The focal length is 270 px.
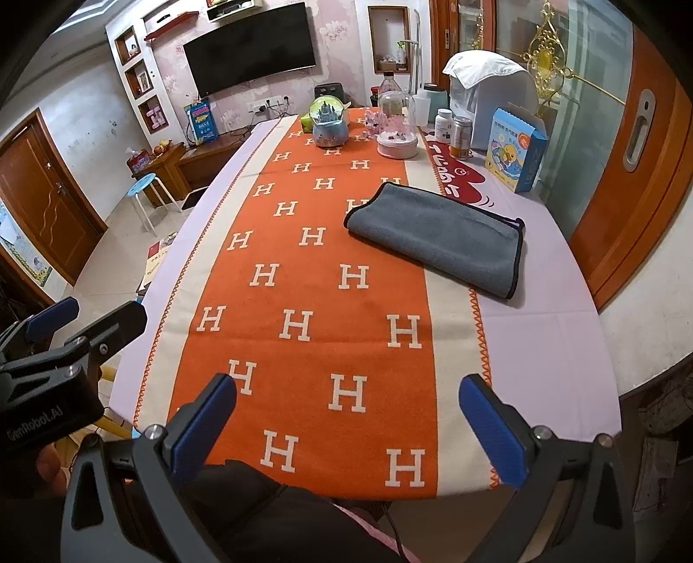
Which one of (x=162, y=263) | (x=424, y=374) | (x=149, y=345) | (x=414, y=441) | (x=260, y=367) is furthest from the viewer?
(x=162, y=263)

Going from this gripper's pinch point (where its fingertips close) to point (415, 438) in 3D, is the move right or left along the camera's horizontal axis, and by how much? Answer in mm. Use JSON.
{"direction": "right", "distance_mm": 77}

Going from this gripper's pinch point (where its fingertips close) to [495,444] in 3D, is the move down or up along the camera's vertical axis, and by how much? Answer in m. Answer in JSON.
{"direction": "down", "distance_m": 0.018}

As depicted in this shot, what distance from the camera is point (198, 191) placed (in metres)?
2.132

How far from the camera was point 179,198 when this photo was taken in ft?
6.911

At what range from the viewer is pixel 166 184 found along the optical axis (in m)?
1.941

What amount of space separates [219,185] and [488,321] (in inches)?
28.72

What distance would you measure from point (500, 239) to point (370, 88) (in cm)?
201.0

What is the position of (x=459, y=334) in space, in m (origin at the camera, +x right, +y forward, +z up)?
(0.151, 0.334, -0.049)

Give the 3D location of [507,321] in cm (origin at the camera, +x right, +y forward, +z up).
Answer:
(23.3, 33.4, -3.4)

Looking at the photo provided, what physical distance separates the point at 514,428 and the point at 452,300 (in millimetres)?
311

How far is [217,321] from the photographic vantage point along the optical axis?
38.7cm

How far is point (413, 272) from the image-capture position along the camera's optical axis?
1.305 ft

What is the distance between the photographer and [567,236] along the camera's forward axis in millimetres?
474

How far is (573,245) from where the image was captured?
41.3cm

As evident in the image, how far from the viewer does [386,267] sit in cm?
40.8

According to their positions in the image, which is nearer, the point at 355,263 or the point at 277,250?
the point at 355,263

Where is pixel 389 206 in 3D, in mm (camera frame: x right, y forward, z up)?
(78, 469, 170)

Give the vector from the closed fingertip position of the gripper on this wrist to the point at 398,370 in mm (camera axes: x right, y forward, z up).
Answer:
(62, 189, -54)

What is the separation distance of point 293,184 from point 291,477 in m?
0.580

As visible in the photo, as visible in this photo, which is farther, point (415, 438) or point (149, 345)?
point (149, 345)

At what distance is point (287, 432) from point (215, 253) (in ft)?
1.213

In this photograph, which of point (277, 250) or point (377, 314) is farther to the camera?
point (277, 250)

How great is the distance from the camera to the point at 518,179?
1.523ft

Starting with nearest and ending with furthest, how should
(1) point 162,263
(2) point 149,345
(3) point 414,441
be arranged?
1. (3) point 414,441
2. (2) point 149,345
3. (1) point 162,263

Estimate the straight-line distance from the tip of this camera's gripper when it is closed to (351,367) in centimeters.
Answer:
20.5

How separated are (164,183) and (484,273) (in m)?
2.730
